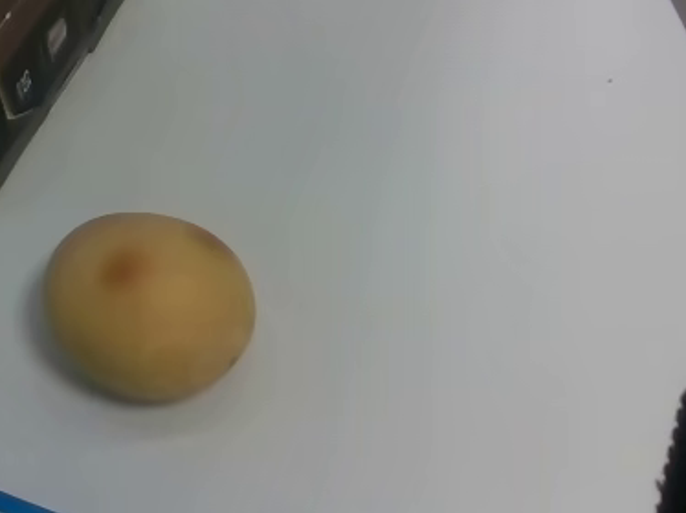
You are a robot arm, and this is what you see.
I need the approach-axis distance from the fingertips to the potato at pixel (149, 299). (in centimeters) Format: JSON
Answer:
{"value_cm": 22.3}
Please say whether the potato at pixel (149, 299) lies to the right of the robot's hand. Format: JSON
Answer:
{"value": false}
